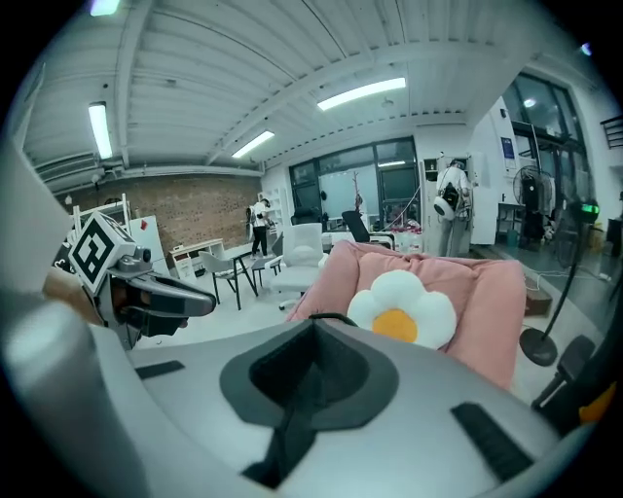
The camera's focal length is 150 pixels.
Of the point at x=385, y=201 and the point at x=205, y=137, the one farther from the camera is the point at x=385, y=201.
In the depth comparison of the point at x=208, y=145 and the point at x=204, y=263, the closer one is the point at x=204, y=263.
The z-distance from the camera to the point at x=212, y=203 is 3.46 metres.
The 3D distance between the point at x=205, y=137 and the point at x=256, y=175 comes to 2.19 metres.
